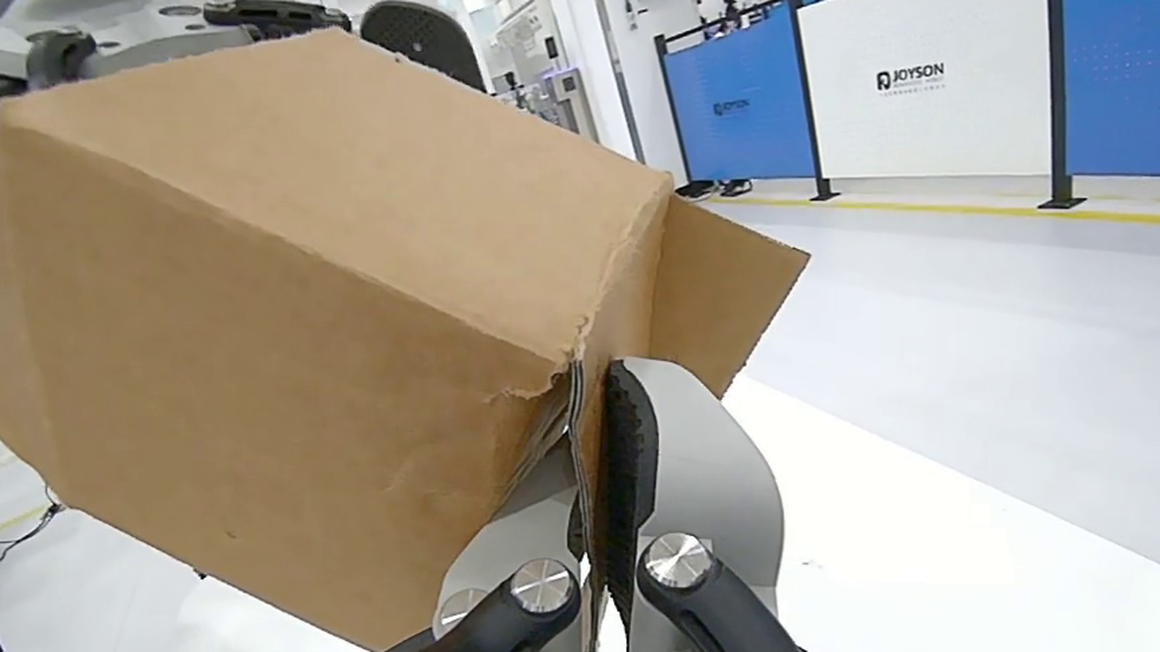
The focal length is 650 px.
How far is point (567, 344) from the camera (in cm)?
8.6
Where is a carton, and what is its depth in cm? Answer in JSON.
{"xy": [275, 286], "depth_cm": 8.6}
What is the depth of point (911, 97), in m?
3.116
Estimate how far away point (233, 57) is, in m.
0.112
